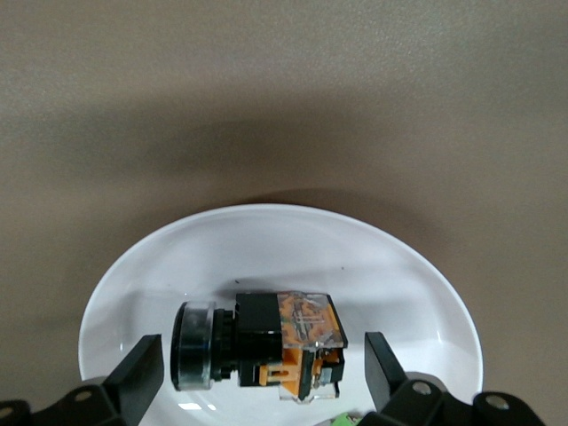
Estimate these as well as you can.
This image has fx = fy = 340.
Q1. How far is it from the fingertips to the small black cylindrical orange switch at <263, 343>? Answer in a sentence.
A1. The straight-line distance between the gripper tips and the small black cylindrical orange switch at <263, 343> is 3.5 cm.

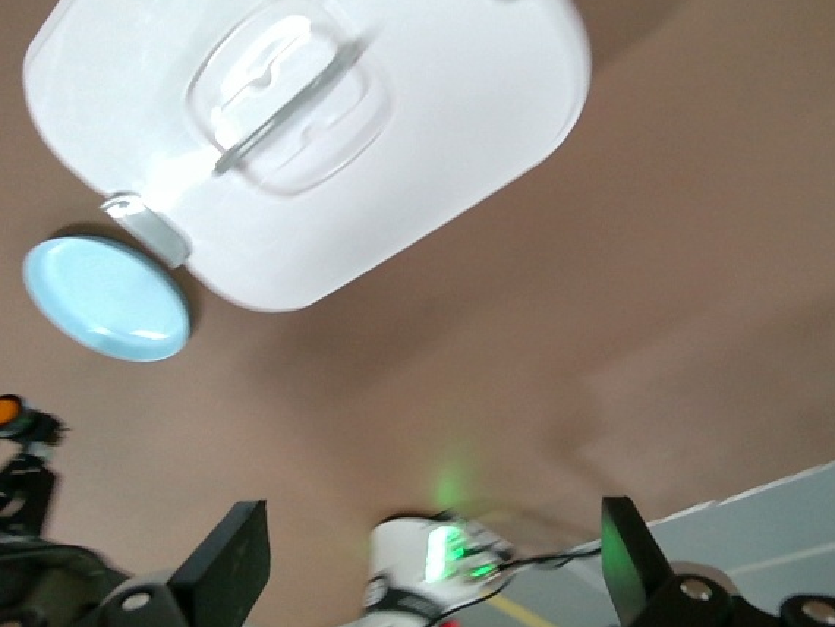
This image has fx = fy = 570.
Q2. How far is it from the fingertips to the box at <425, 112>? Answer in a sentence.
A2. The straight-line distance between the gripper tips and the box is 25.0 cm.

